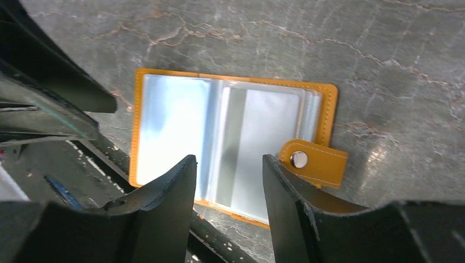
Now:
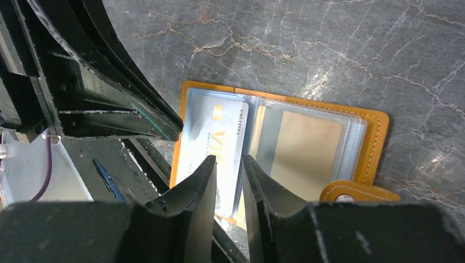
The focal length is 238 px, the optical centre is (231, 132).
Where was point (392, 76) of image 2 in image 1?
[324, 40]
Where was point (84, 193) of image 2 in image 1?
hidden
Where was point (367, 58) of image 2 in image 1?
[303, 28]
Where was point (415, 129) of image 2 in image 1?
[348, 79]
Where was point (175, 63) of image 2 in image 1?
[131, 59]
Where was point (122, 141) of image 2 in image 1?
[79, 148]
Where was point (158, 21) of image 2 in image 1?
[109, 21]
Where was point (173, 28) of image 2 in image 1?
[126, 26]
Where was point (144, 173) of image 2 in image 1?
[107, 177]
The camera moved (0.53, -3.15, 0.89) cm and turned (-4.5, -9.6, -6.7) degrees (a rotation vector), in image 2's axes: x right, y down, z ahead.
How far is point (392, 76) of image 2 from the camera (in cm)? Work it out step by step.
Match in image 1: (324, 40)
Lens distortion: small
Without the rotation = (324, 40) rotated by (4.5, 9.6, 6.7) degrees = (391, 24)
Disparity in y = 24 - 76 = -52 px
Pixels from centre = 24 - 132 = -108 px
Depth = (focal length · move down - pixels from centre · move ahead) / disparity = (238 · (-3.15) - (-108) · 0.89) / (-52) = (-749.7 - (-96.12)) / (-52) = -653.58 / (-52) = 12.6 cm
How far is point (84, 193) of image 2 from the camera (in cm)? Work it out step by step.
Match in image 1: hidden, so can't triangulate
Depth ≈ 35.1 cm
